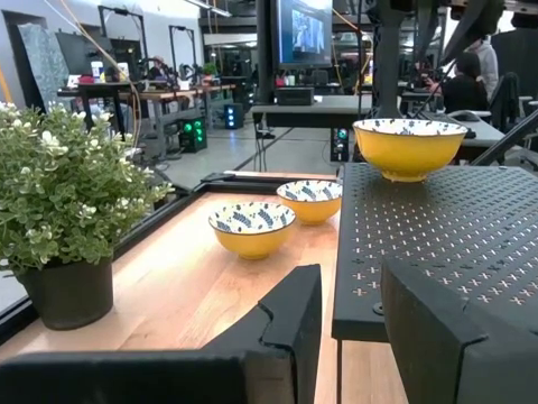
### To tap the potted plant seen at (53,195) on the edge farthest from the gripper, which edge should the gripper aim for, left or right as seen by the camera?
Left

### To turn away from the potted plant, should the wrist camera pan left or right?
Right

